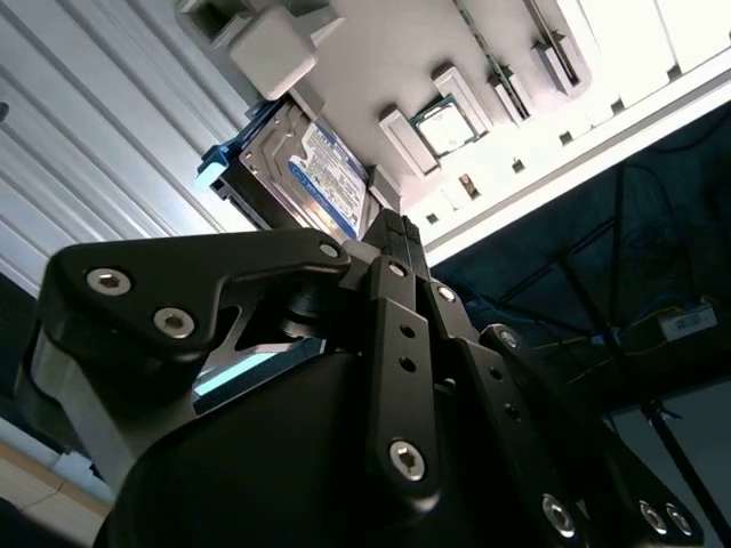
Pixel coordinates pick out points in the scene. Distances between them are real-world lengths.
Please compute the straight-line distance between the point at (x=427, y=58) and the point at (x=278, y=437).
Around 12.0 in, point to point.
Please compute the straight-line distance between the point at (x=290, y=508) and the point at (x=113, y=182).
Around 15.6 in, point to point.
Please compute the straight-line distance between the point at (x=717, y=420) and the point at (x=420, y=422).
Around 74.6 in, point to point.
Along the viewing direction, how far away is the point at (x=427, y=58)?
Around 12.3 in.
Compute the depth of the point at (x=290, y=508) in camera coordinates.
It's 2.4 in away.
